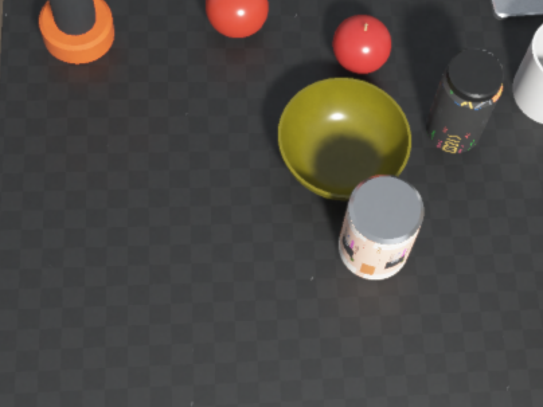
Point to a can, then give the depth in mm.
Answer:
[381, 226], 1079 mm

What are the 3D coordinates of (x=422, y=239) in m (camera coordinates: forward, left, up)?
(1.194, -0.161, -0.039)

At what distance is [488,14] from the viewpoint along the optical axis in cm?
131.0

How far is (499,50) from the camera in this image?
1291mm

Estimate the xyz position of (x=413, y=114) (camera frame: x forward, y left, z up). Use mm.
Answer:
(1253, -158, 99)

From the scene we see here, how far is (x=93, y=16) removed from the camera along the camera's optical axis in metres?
1.226

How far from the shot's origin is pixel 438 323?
3.799 feet

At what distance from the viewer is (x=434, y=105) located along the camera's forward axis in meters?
1.189

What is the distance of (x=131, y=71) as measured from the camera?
125.8cm

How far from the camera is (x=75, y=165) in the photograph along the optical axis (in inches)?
47.68

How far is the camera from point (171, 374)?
1.127 meters
